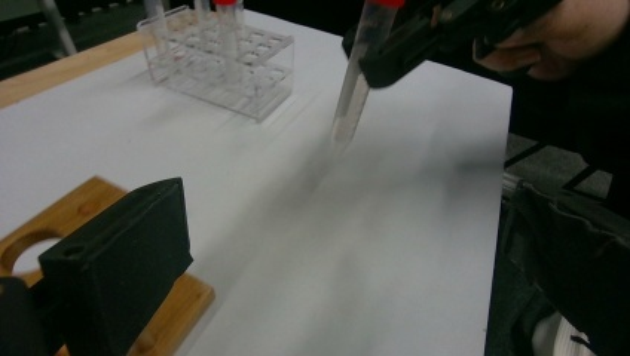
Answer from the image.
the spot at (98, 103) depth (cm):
36.4
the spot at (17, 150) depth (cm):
30.1
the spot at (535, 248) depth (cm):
7.6
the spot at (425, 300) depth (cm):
23.2
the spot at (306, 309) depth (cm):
22.1
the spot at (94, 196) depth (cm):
16.6
